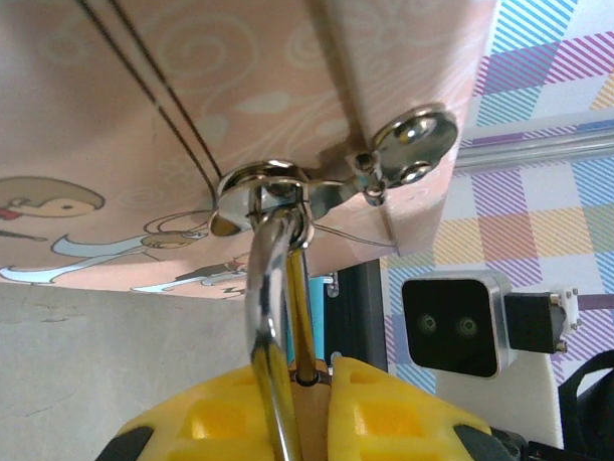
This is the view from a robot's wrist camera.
<question>How far apart are point <235, 431> and point <16, 306> in real space, point to point?</question>
<answer>8.7 cm</answer>
<question>Relative to the camera, is point <16, 306> farther off than point <88, 345>? Write 1 for yes and 0 for no.</question>
<answer>0</answer>
<question>depth from camera for point <525, 162></question>
<answer>77.3 cm</answer>
